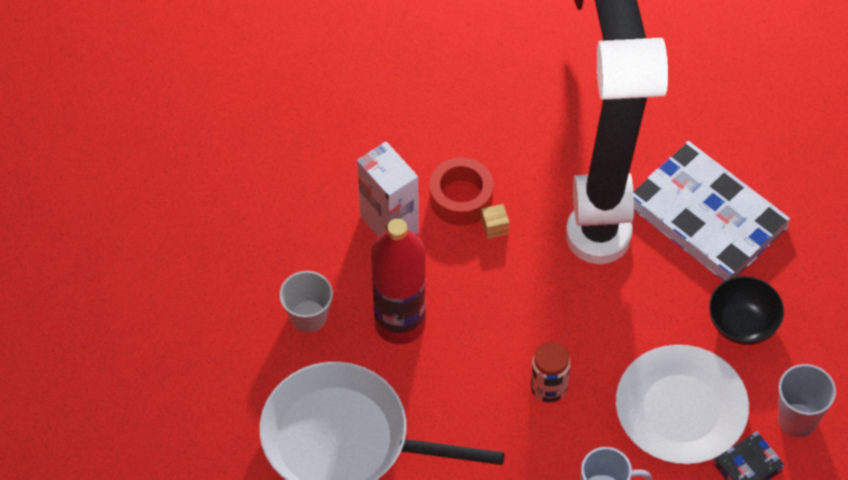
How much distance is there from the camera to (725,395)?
3.629 metres

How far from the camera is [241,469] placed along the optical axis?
357.3cm

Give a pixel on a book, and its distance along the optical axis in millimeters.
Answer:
[708,212], 3786 millimeters

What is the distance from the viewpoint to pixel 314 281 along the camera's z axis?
369.0 centimetres

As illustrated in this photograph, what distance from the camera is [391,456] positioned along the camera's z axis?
355.4 centimetres

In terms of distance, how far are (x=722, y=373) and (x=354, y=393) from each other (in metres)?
0.617

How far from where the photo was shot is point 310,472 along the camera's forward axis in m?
3.565

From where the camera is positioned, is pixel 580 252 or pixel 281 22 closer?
pixel 580 252

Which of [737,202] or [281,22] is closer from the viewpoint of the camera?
[737,202]

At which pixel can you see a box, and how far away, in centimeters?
(387, 190), 363.7 centimeters

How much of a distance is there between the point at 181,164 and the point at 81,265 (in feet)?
0.867

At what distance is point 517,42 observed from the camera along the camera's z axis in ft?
13.185

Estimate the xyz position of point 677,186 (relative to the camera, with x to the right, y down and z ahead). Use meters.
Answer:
(0.445, -0.094, 3.814)

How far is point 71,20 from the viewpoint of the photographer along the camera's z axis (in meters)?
4.050

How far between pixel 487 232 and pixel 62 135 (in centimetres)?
79.3

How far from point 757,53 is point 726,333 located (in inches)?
24.67

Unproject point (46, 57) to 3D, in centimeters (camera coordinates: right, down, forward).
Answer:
(-69.6, -33.6, 400.6)

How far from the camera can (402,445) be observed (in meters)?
3.544
